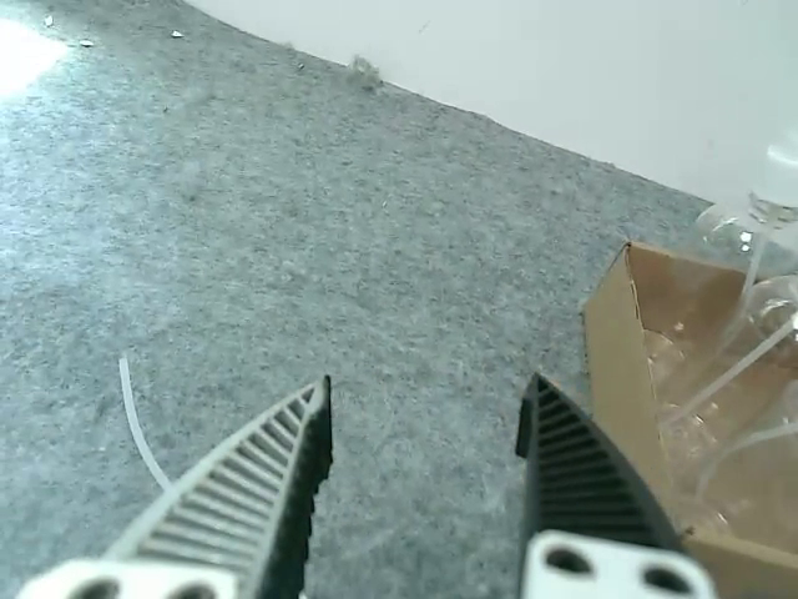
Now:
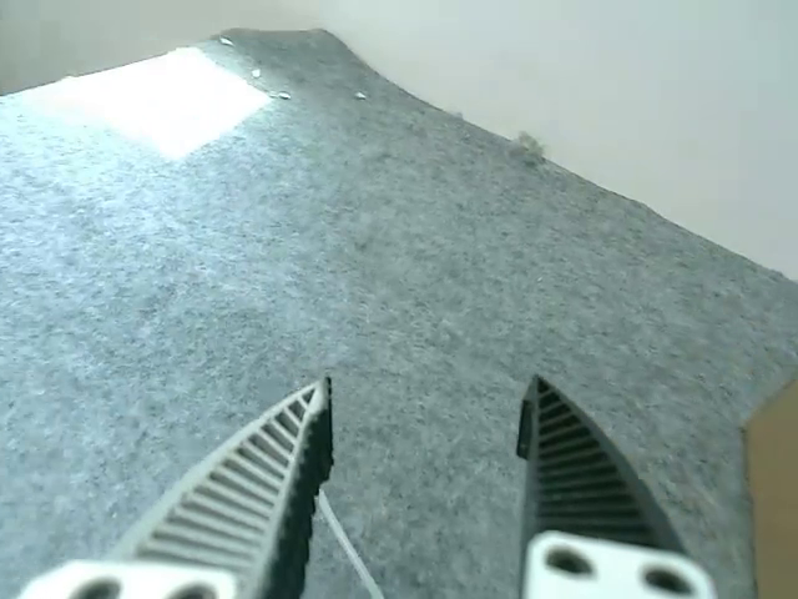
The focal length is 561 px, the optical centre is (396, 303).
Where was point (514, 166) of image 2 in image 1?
[352, 93]
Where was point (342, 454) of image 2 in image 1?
[183, 418]
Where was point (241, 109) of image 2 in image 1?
[34, 64]
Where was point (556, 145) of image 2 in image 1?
[392, 64]
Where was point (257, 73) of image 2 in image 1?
[49, 20]
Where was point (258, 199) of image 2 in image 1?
[64, 162]
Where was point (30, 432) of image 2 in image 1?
out of view
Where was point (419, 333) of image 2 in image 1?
[259, 279]
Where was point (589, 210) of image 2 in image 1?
[430, 128]
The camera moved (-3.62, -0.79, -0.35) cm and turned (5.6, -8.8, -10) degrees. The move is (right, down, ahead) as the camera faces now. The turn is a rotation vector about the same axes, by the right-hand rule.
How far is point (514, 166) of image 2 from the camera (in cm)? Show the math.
In image 1: (352, 93)
Lens distortion: small
With the camera's turn undone = (352, 93) rotated by (-5.6, 8.8, 10) degrees = (470, 156)
Parallax in x = 470 - 514 = -44 px
Pixels from centre = 470 - 396 = 74 px
Depth = (focal length * move right - pixels from centre * move ahead) / parallax = (561 * (-3.62) - 74 * (-0.35)) / (-44) = (-2030.82 - (-25.9)) / (-44) = -2004.92 / (-44) = 45.6 cm
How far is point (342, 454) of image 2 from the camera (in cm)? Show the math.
In image 1: (183, 418)
Lens distortion: small
With the camera's turn undone = (183, 418) rotated by (-5.6, 8.8, 10) degrees = (252, 439)
Parallax in x = 252 - 342 = -90 px
Pixels from centre = 252 - 396 = -144 px
Depth = (focal length * move right - pixels from centre * move ahead) / parallax = (561 * (-3.62) - (-144) * (-0.35)) / (-90) = (-2030.82 - 50.4) / (-90) = -2081.22 / (-90) = 23.1 cm
